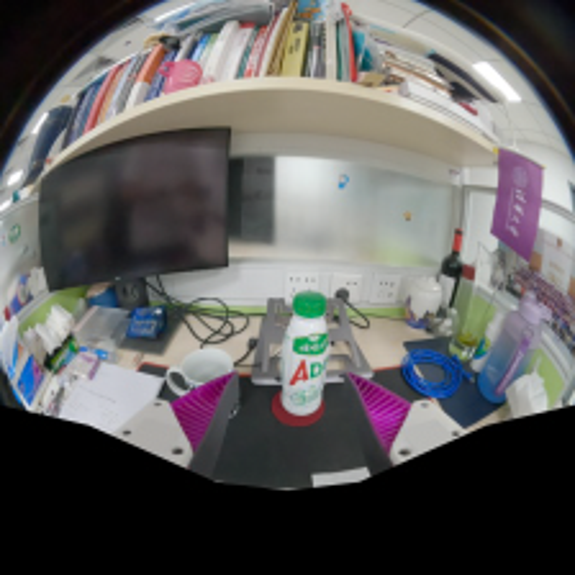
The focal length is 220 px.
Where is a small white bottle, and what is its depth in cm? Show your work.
Location: (306, 360)
Edges: (281, 352), (327, 352)
Apparent span = 327 - 281 = 46 px
Physical span ~ 5.9 cm
Depth = focal length * physical span / apparent span = 220 * 5.9 / 46 = 28.2 cm
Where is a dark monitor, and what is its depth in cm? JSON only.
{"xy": [142, 206], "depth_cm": 38.0}
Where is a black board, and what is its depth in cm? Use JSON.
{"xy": [296, 450], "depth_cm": 26.1}
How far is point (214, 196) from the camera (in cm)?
43.3
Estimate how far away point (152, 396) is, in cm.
30.9
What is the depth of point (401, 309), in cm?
61.9
